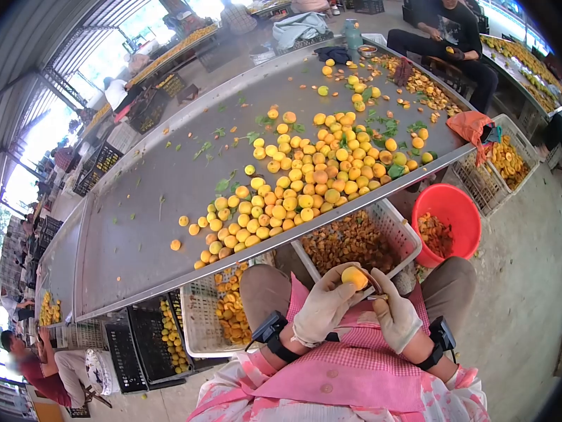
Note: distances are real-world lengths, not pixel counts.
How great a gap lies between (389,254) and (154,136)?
1.500m

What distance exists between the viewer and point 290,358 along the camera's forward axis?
1.000 feet

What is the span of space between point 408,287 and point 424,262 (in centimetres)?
14.0

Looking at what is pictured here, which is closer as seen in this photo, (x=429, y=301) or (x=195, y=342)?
(x=429, y=301)

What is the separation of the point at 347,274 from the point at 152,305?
3.915ft

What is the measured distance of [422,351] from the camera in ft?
0.756

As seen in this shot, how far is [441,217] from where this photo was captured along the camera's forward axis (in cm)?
76.6

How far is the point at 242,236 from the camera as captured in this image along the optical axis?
616mm

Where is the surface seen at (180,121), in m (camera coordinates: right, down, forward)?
(-0.605, -0.554, 1.139)

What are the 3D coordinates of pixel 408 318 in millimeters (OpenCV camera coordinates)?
(197, 158, 257)

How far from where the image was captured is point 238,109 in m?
0.981

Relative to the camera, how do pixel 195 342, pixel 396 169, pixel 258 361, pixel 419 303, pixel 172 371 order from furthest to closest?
pixel 172 371
pixel 195 342
pixel 396 169
pixel 419 303
pixel 258 361

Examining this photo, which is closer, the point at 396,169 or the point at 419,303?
the point at 419,303

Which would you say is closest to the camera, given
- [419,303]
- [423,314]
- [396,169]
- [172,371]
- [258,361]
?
[258,361]

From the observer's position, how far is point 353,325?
1.361 feet

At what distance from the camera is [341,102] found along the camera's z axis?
30.97 inches

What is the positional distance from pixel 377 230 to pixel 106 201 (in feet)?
5.318

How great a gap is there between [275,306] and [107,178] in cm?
159.4

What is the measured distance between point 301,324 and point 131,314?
3.421ft

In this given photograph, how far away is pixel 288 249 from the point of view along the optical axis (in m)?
1.013

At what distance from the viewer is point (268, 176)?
0.720 m

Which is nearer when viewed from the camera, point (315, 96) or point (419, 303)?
point (419, 303)

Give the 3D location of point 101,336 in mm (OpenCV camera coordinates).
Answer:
(-1592, 1098, 1169)
